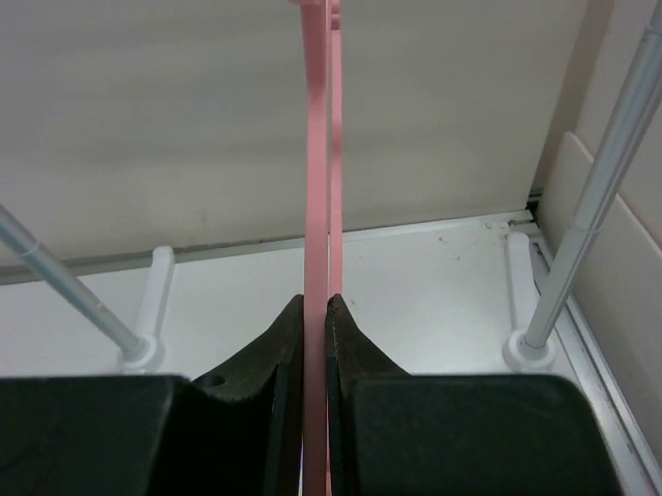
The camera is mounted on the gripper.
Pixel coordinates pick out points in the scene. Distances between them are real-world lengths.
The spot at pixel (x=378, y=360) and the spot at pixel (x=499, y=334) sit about 20.0 inches from each other.
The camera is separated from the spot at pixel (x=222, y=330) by 23.3 inches.
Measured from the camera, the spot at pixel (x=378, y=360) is 3.5 inches away.
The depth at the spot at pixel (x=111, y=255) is 27.7 inches.
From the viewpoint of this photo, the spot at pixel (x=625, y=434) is 18.3 inches away.
